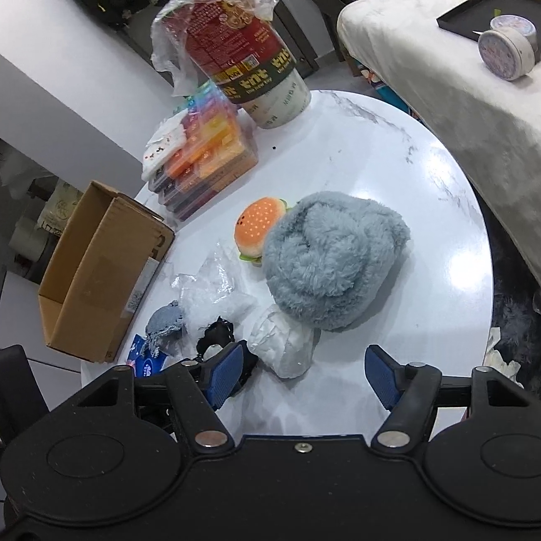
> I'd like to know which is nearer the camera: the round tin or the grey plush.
The grey plush.
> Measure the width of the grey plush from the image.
~7.9cm.
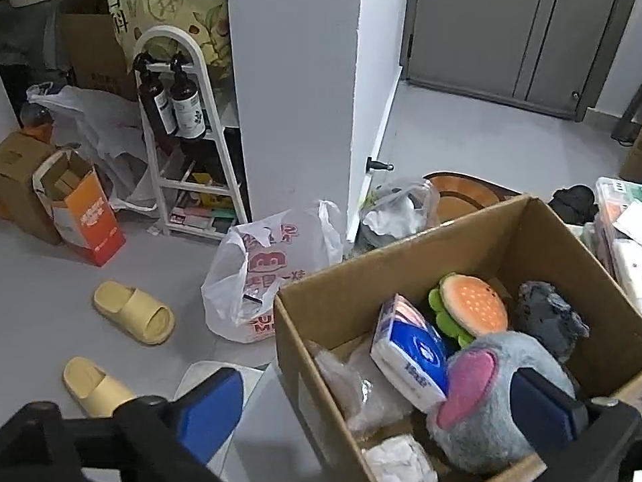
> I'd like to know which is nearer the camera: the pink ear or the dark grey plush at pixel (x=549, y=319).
The pink ear.
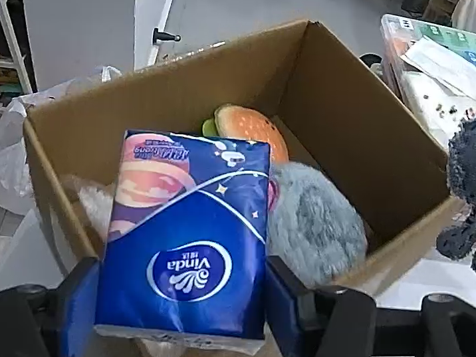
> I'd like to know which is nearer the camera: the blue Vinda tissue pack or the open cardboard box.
The blue Vinda tissue pack.
